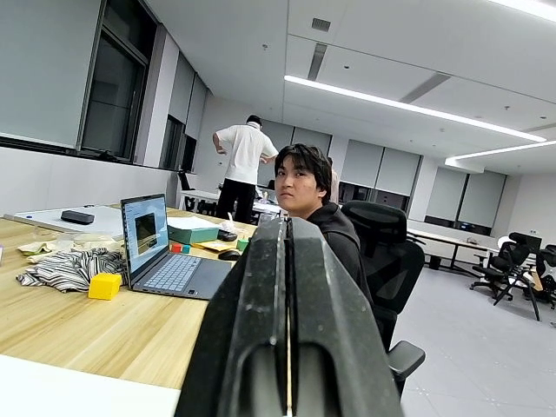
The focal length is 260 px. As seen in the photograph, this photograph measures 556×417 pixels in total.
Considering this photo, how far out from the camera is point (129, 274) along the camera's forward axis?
698 millimetres

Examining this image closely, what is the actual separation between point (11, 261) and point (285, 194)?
0.816 meters

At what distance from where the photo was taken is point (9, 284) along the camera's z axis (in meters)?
0.586

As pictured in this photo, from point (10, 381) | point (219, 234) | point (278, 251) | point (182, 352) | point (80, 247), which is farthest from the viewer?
point (219, 234)

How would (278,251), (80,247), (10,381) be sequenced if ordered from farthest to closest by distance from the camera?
(80,247) → (10,381) → (278,251)

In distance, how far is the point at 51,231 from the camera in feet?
3.273

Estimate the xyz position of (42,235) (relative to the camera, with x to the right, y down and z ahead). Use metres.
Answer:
(-0.842, 0.068, 0.917)

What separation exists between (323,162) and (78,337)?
865mm

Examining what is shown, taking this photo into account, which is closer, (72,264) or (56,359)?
(56,359)

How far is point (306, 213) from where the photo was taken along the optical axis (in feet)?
3.321

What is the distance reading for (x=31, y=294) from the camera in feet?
1.868

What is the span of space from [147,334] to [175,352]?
7.6cm

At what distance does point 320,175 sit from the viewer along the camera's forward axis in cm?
99.7

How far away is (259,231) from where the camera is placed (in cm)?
8.1

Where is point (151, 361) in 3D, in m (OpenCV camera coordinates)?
(-0.234, 0.257, 0.468)

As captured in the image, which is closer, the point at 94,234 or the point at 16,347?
the point at 16,347

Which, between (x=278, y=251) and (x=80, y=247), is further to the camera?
(x=80, y=247)

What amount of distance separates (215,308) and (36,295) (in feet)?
2.440

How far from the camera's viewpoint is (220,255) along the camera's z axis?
1119 millimetres

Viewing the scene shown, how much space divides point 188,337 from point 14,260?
1.837 ft

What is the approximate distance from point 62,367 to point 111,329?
0.110 metres

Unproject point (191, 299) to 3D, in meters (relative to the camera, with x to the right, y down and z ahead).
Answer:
(-0.248, 0.222, 0.709)

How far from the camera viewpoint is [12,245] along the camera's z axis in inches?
30.62
